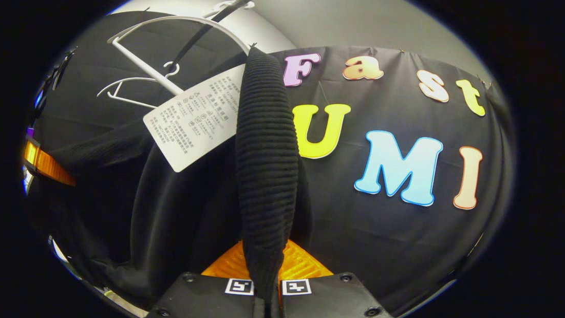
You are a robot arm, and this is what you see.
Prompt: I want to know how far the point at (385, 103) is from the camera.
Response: 599 mm

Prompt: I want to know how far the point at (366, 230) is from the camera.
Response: 506 mm

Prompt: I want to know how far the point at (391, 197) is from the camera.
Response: 502 mm

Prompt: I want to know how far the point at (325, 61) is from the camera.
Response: 832 mm

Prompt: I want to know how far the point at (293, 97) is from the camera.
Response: 875 mm

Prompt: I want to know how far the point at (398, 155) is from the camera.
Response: 527 mm

